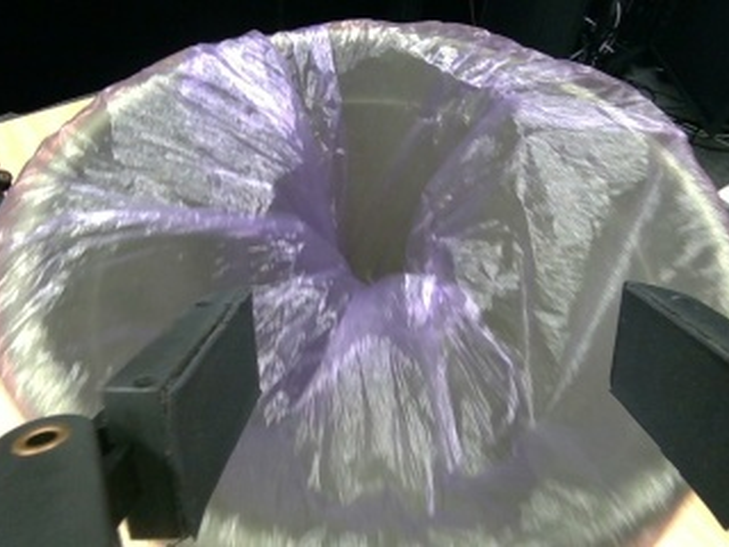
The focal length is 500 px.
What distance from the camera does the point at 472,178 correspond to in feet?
0.705

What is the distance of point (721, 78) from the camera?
1.448 m

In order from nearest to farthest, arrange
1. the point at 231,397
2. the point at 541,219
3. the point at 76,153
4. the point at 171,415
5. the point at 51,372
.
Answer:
the point at 171,415
the point at 231,397
the point at 51,372
the point at 76,153
the point at 541,219

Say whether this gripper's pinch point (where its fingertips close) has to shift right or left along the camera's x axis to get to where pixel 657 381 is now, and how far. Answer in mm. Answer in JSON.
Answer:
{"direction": "right", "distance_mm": 35}

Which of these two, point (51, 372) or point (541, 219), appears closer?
point (51, 372)

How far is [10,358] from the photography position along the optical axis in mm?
126

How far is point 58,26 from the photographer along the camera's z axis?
103.8cm

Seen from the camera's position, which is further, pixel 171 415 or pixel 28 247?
pixel 28 247

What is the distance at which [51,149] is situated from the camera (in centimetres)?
15.8

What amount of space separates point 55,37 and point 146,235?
1159 mm

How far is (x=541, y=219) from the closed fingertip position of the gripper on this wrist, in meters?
0.099

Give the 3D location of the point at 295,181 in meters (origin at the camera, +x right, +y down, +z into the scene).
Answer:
(-0.026, -0.035, 0.192)

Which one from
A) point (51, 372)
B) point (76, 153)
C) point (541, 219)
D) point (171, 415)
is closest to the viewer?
point (171, 415)

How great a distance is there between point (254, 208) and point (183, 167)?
28 mm

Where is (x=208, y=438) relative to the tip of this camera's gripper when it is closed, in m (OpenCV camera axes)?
(-0.038, 0.018, -0.036)

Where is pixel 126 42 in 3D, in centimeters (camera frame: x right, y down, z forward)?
(-52.8, -51.5, 112.5)

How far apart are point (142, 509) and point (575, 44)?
1.723m

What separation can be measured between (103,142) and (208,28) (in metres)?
1.211

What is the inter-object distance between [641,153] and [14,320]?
214 millimetres

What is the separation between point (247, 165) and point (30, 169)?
65mm

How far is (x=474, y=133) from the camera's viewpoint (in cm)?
21.3

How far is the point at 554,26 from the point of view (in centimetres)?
141.7

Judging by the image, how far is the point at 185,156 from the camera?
17.6 centimetres

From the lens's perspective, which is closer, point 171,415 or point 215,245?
point 171,415

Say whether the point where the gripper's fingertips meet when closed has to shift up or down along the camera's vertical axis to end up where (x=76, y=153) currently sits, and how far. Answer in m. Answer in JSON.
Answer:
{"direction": "up", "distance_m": 0.044}

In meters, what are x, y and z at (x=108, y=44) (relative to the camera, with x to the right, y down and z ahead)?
(-0.558, -0.500, 1.106)

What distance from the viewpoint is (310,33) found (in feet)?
0.711
